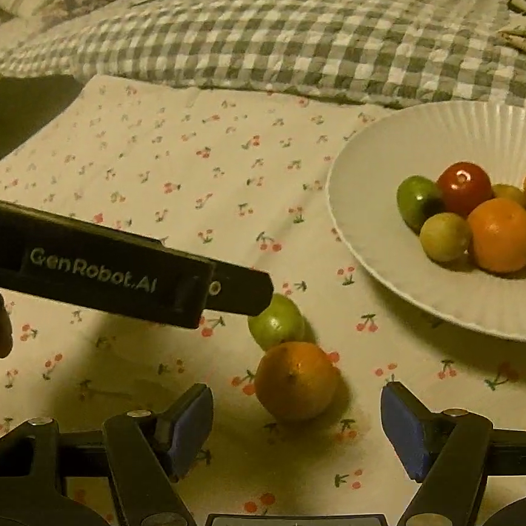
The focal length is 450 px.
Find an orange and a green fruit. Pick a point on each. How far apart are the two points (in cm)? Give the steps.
Orange: pixel (503, 229), depth ≈ 22.0 cm
Green fruit: pixel (282, 323), depth ≈ 22.0 cm
Offset in the image plane ≈ 12.5 cm
Depth offset = 22.0 − 22.0 = 0.0 cm
Total distance = √(offset in the image plane² + depth offset²) = √(12.5² + 0.0²) = 12.5 cm
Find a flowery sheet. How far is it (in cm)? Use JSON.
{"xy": [224, 175], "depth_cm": 34.5}
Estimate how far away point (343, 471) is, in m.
0.18
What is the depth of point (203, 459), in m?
0.20
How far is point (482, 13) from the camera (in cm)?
42.8
